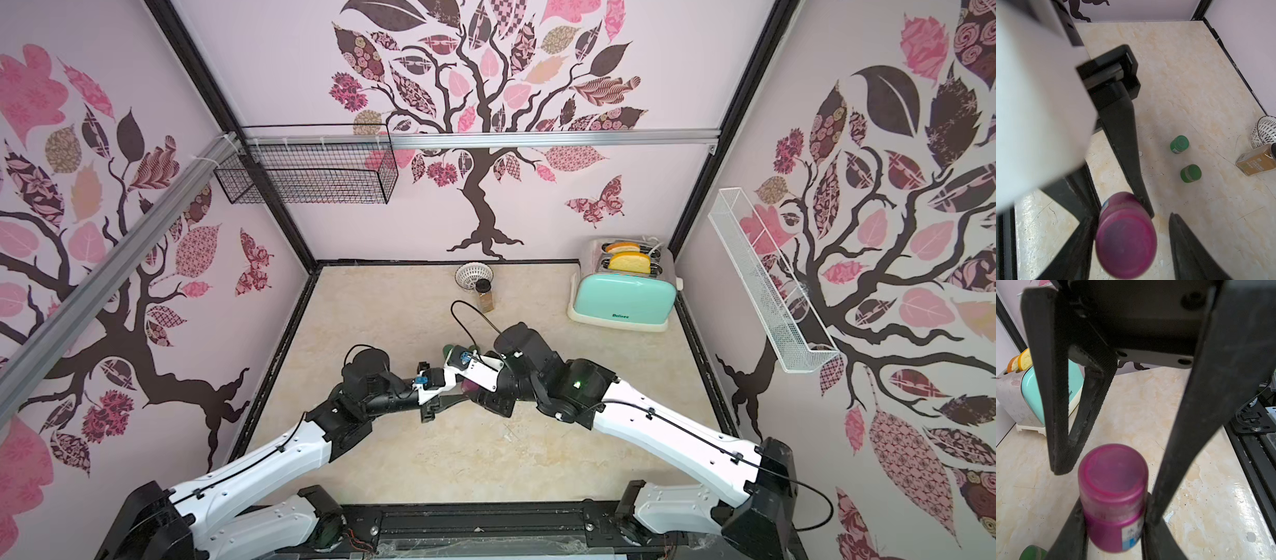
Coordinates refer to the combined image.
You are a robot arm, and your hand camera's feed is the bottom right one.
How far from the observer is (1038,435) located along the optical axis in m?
0.492

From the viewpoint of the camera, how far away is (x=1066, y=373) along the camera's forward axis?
6.8cm

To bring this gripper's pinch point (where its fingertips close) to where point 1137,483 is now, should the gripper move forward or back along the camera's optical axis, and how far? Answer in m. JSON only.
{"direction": "back", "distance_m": 0.029}

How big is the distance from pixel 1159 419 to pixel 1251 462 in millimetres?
205

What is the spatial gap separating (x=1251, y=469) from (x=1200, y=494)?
0.105 m

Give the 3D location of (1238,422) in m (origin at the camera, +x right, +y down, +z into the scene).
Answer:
(0.220, 0.004, 0.385)

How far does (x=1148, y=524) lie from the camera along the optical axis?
7.6cm

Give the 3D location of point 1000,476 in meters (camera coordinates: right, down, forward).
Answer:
(-0.388, 0.152, 0.396)

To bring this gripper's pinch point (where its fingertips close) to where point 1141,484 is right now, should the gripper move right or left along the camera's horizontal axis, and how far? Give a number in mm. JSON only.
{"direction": "right", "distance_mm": 17}

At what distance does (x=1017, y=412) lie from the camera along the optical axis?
0.441m

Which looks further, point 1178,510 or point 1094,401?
point 1178,510

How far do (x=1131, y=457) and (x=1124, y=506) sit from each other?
0.070ft

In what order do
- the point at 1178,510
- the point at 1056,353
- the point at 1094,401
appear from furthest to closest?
the point at 1178,510
the point at 1094,401
the point at 1056,353

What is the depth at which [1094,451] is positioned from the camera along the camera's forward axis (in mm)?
80

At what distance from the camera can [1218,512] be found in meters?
0.279

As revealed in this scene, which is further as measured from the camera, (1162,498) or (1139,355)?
(1139,355)

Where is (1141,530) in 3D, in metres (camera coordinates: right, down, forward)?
(0.002, 0.050, 0.080)

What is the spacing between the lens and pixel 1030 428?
46.7cm

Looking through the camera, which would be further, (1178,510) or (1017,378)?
(1017,378)

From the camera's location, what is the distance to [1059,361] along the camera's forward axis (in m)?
0.063

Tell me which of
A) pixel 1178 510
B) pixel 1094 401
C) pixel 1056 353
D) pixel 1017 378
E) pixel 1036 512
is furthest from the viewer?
pixel 1017 378

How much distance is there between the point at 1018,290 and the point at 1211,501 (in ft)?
2.863

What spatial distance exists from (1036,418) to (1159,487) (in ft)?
1.586

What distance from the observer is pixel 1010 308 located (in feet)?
1.877

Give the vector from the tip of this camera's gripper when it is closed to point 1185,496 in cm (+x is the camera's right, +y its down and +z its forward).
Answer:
(10.0, 8.0, 20.5)

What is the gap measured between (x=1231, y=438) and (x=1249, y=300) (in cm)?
37.9

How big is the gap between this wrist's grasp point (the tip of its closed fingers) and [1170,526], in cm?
22.2
